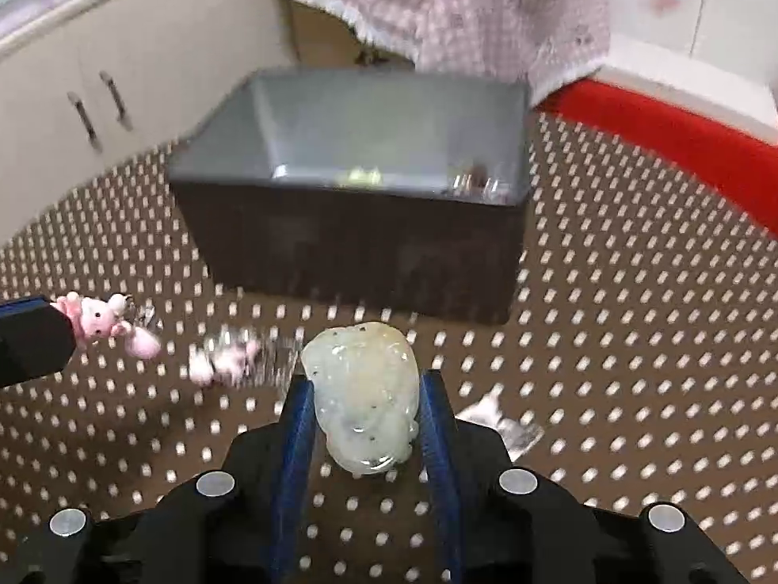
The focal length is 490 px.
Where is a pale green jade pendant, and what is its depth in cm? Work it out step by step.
Location: (368, 398)
Edges: (349, 326), (389, 472)
Apparent size = sqrt((389 - 349)^2 + (472 - 326)^2) = 151 px
Real size ≈ 4.0 cm
Distance = focal length * real size / apparent size = 490 * 4.0 / 151 = 13.0 cm
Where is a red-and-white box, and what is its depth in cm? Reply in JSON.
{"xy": [673, 128], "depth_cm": 98.2}
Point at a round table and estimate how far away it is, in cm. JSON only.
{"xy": [649, 382], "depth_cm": 17.2}
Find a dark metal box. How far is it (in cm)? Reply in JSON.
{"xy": [364, 215], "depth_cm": 17.4}
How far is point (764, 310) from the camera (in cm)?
18.3
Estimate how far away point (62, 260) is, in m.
0.27
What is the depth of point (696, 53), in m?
1.08
